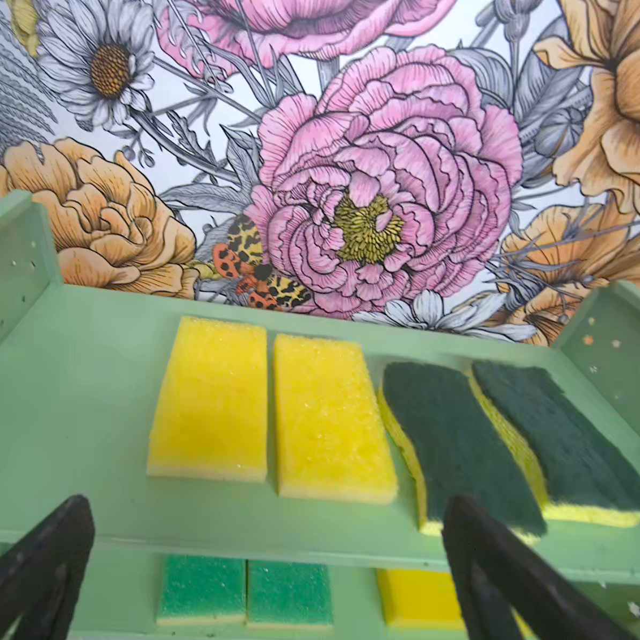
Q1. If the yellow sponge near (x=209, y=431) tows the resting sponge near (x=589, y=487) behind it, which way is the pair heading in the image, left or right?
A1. Left.

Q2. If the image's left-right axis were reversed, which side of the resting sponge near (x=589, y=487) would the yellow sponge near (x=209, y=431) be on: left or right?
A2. Right.

